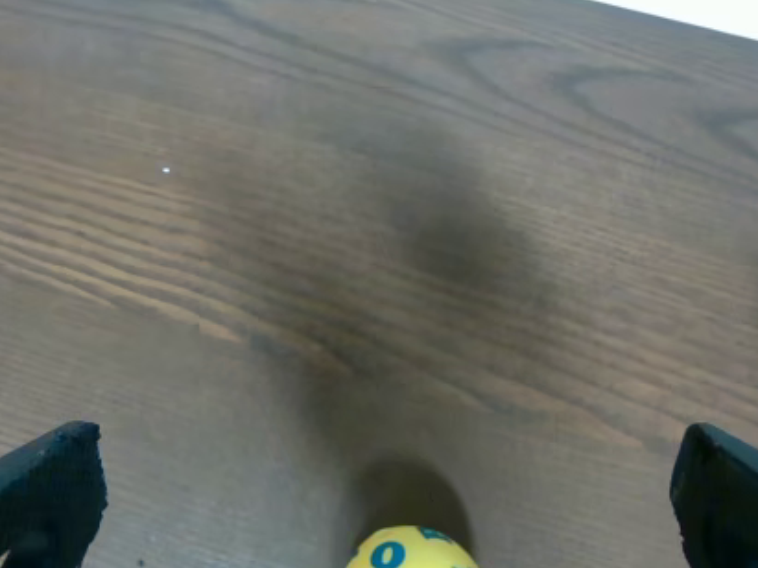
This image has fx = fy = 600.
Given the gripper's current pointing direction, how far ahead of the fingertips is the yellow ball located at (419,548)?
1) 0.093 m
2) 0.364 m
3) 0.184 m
1) 0.093 m
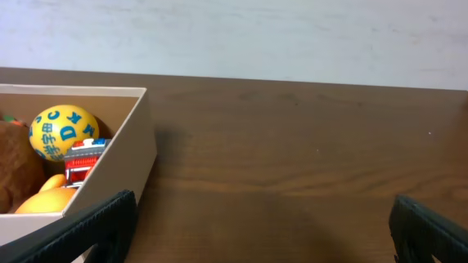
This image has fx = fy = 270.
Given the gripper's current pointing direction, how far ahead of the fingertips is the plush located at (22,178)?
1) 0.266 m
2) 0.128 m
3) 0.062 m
2) 0.128 m
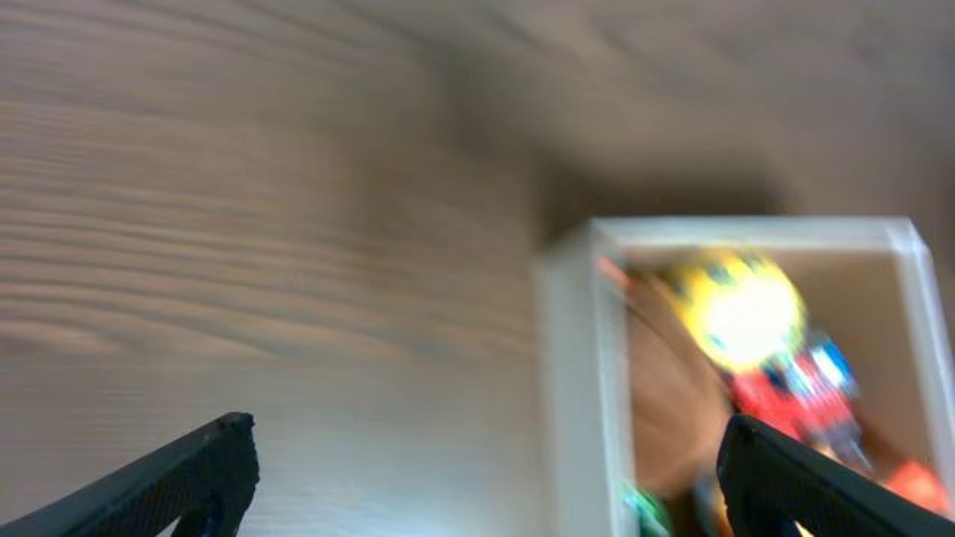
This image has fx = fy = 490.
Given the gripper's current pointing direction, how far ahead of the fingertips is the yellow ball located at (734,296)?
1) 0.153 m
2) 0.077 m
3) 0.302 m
1) 0.153 m
